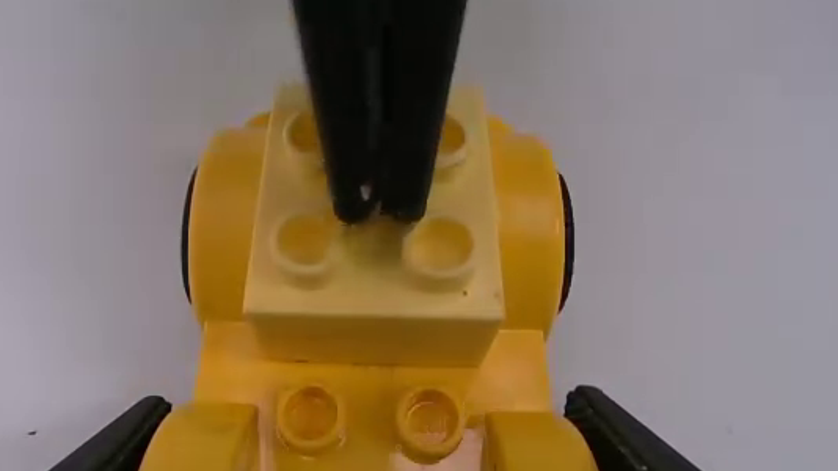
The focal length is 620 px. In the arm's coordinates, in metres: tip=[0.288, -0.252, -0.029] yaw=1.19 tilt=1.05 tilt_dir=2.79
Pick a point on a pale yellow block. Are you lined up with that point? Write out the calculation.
Pale yellow block: at (375, 339)
Spot straight below the gripper: (368, 427)
Gap right in the image ≈ 0.002 m
Gap up in the image ≈ 0.005 m
Image right, in the arm's axes = (cos(yaw), sin(yaw)) = (cos(1.19), sin(1.19)) = (0.372, 0.928)
Image up, in the arm's axes = (-sin(yaw), cos(yaw)) = (-0.928, 0.372)
Move = gap right × image right + gap up × image up = 0.002 × (0.372, 0.928) + 0.005 × (-0.928, 0.372) = (-0.004, 0.004) m
New position = tip + move = (0.288, -0.252) + (-0.004, 0.004) = (0.284, -0.248) m
Distance to move = √((-0.004)² + 0.004²) = 0.006 m
Lined up (within 0.02 m)? 0.006 < 0.02, so yes
